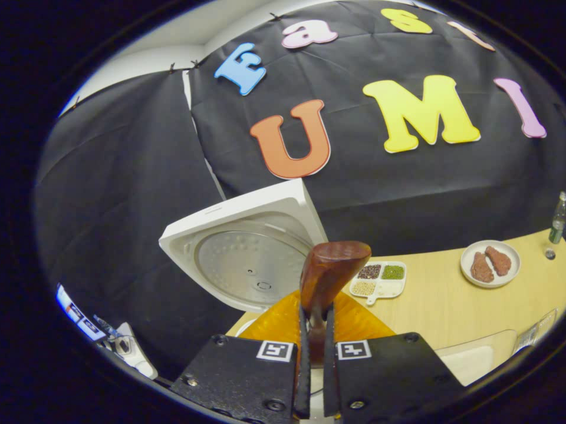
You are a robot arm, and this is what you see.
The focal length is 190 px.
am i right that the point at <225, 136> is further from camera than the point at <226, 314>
no

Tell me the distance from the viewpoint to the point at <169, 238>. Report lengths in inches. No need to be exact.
approximately 8 in

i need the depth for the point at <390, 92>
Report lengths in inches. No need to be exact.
approximately 17 in

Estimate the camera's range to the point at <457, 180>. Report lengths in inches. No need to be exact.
approximately 16 in

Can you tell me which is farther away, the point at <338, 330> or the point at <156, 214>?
the point at <156, 214>

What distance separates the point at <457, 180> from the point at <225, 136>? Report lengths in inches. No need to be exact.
approximately 34 in

